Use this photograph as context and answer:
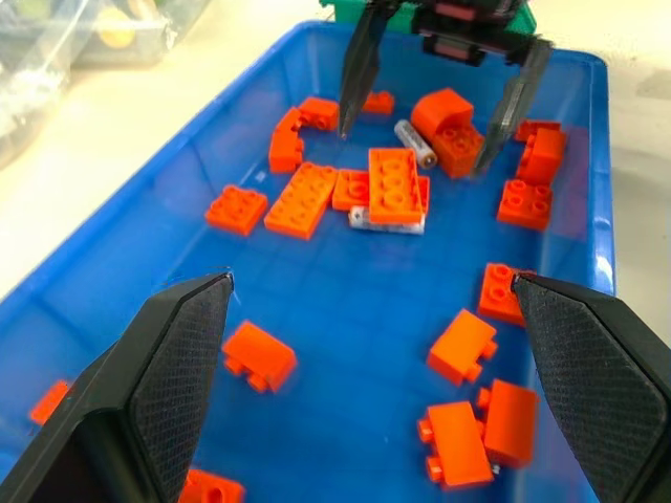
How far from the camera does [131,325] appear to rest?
0.233 feet

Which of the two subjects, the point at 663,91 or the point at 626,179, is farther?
the point at 663,91

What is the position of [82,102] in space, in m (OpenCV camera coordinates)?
(-0.242, -0.147, 0.393)

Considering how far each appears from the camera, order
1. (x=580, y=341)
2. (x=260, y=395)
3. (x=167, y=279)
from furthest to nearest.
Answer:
(x=167, y=279)
(x=260, y=395)
(x=580, y=341)

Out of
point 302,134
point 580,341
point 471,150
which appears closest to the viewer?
point 580,341

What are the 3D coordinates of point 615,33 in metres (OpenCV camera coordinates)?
(0.308, -0.244, 0.447)

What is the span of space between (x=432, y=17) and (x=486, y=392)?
203 millimetres

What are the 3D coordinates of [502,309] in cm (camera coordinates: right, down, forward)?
(8.5, 2.8, 20.9)

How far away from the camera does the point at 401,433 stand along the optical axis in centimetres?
18.2

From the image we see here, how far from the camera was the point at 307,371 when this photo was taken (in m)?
0.203

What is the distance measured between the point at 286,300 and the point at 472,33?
7.05 inches

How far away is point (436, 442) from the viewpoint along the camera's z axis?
6.50 inches

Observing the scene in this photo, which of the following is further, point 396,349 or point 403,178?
point 403,178

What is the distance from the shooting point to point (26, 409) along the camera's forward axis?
17.9 centimetres

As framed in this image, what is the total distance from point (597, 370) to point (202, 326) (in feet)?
0.236

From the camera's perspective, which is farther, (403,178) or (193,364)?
(403,178)

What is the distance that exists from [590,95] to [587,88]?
0.017 metres

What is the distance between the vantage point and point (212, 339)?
86 mm

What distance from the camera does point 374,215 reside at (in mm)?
238

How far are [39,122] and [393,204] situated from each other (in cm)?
33.0

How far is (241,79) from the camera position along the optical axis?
0.278 meters

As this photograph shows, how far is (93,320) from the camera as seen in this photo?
203mm

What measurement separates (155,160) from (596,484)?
8.93 inches
